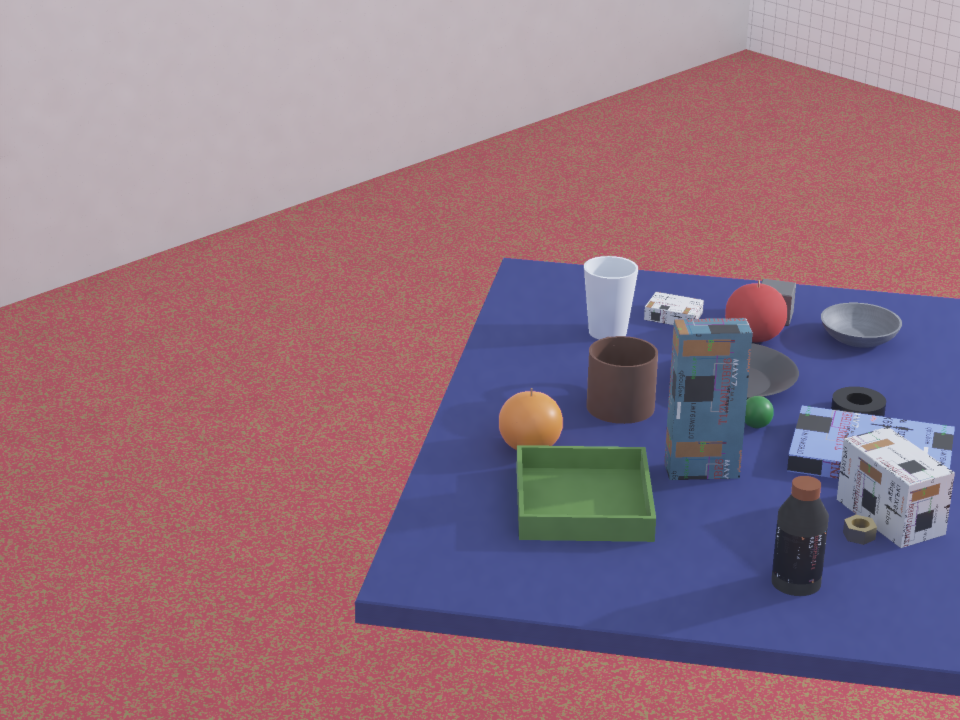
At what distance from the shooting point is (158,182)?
4.756 m

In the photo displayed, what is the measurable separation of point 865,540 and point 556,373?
0.520 metres

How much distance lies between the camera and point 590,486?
2.281 meters

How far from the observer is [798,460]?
231.5 centimetres

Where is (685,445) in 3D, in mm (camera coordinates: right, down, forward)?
(239, 99, 2281)

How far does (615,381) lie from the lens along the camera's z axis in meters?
2.398

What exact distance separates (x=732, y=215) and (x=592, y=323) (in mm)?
2545

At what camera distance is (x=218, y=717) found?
318.7 centimetres

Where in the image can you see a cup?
(609,295)

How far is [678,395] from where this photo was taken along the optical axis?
225.1cm

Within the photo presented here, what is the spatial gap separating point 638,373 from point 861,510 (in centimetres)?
33.0

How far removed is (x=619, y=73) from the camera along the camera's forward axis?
5.908 metres

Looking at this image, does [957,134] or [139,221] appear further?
[957,134]

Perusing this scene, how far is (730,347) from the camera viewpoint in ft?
7.307

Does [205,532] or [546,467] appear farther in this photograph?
[205,532]

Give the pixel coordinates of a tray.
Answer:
(584, 494)

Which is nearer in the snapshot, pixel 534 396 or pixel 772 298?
pixel 534 396

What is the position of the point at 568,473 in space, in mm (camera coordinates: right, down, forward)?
(104, 133, 2306)

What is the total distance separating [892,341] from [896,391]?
0.146 meters
